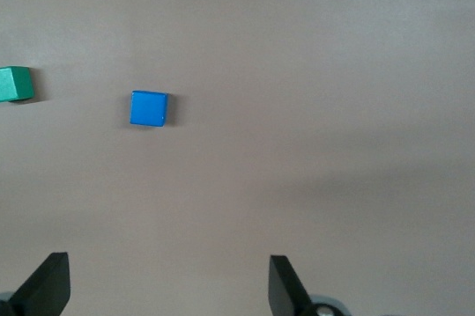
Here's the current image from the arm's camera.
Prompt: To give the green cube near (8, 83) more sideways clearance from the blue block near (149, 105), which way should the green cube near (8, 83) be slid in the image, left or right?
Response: Left

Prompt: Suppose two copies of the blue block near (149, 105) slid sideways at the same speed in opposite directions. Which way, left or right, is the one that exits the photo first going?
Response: Left

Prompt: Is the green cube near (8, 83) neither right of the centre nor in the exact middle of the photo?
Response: Yes

